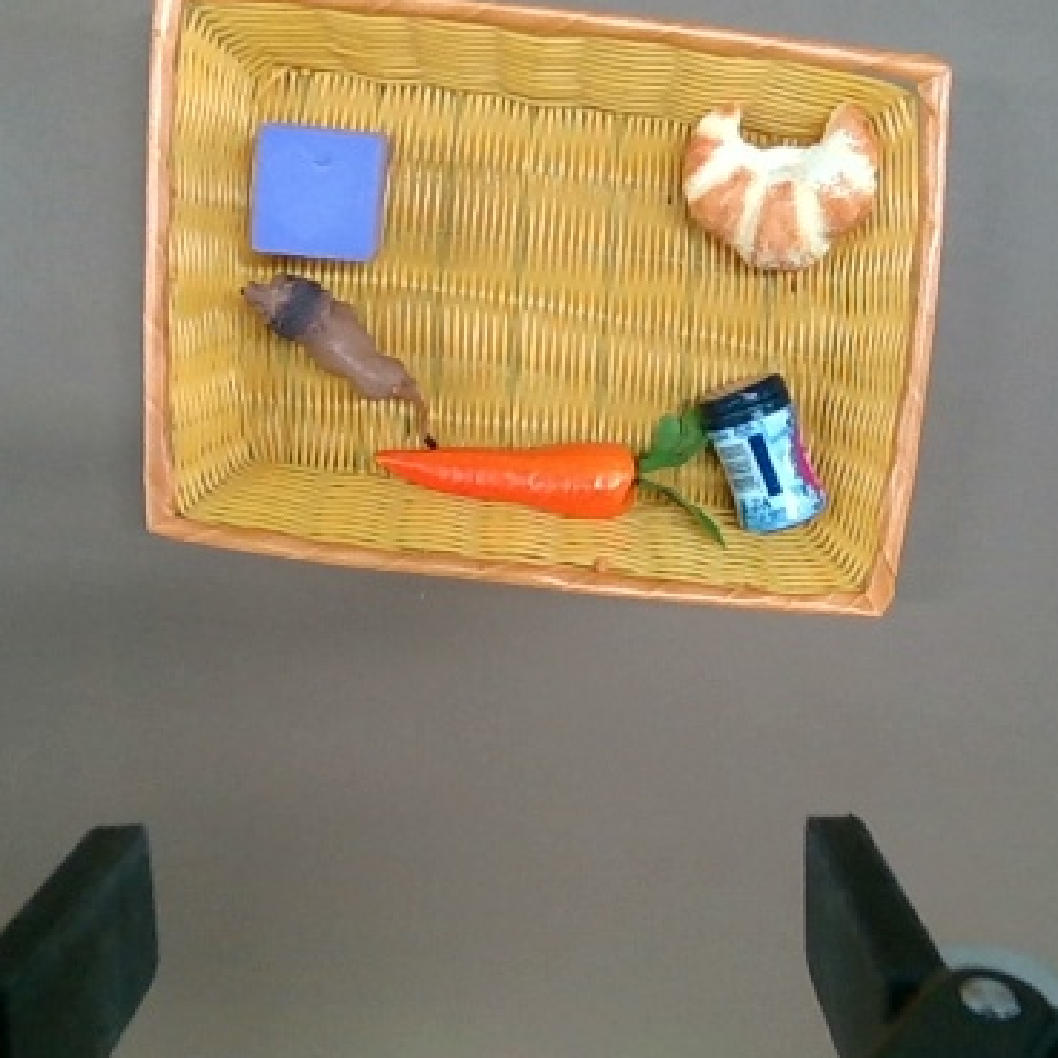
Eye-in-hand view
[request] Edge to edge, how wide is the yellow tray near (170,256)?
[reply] It's about 39.7cm across.
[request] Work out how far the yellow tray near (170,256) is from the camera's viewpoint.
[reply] About 54.9cm from the camera.
